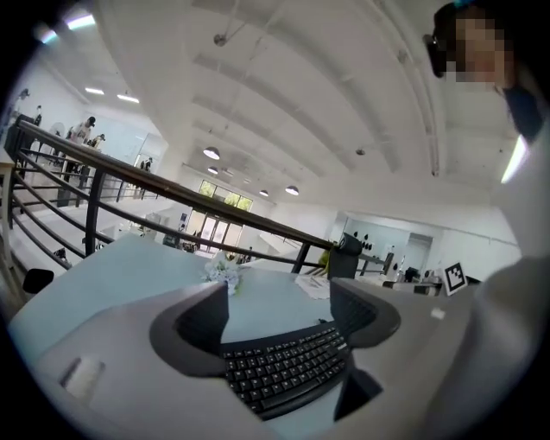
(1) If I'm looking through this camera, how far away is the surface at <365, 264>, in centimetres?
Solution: 156.4 centimetres.
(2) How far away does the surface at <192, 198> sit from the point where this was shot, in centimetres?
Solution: 55.1 centimetres.
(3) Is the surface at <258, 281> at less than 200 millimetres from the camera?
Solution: Nope.
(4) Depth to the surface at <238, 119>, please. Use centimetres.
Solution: 291.3 centimetres.
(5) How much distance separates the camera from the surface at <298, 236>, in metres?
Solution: 0.873 metres.
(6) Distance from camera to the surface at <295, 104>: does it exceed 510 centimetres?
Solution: Nope.
